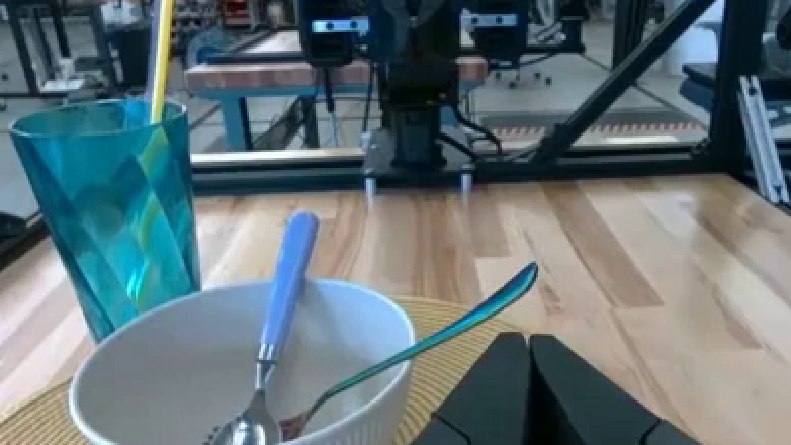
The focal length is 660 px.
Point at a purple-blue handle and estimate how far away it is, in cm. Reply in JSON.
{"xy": [302, 227], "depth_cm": 37.8}
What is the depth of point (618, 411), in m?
0.08
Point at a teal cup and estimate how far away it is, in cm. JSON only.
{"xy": [104, 160], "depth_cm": 34.8}
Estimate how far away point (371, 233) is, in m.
0.63
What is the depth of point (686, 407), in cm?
37.5
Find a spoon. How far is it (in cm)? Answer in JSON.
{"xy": [253, 431], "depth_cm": 32.7}
